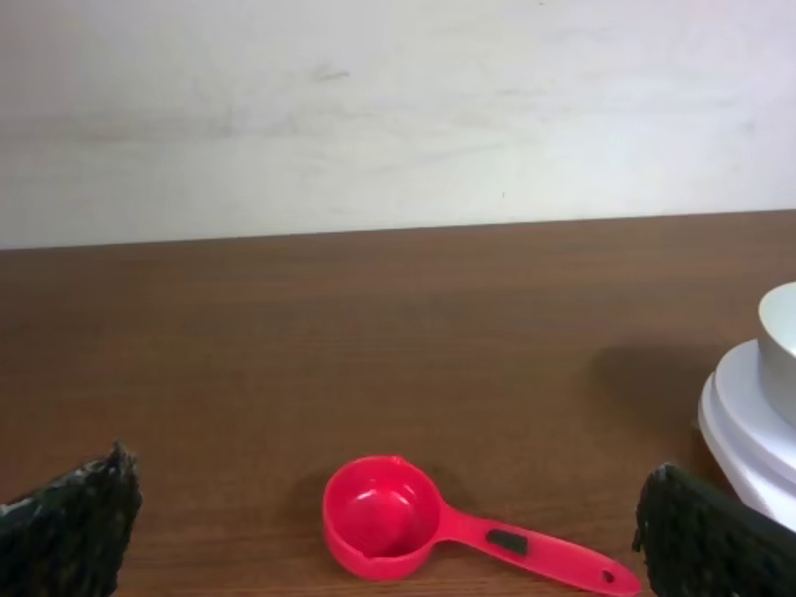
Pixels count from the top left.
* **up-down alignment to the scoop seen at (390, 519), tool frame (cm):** 15.4 down
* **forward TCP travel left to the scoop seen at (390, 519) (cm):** 13.0
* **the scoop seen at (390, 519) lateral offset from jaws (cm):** 0.3 left
